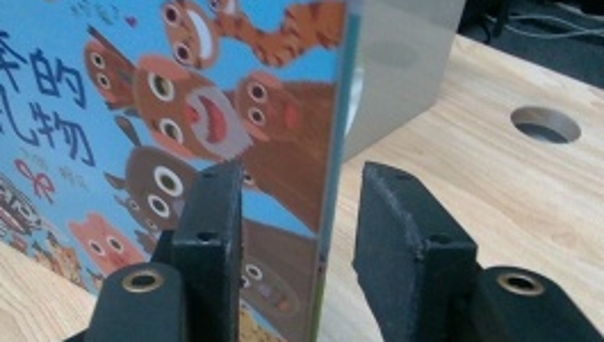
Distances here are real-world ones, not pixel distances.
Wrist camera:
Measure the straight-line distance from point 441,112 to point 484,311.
35.5 cm
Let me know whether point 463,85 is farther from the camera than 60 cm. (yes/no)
no
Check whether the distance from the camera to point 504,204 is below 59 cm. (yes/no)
yes
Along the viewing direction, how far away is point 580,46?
183.5 cm
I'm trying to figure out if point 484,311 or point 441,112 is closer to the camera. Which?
point 484,311
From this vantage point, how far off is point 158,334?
5.8 cm
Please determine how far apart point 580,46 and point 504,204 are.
177.8 cm
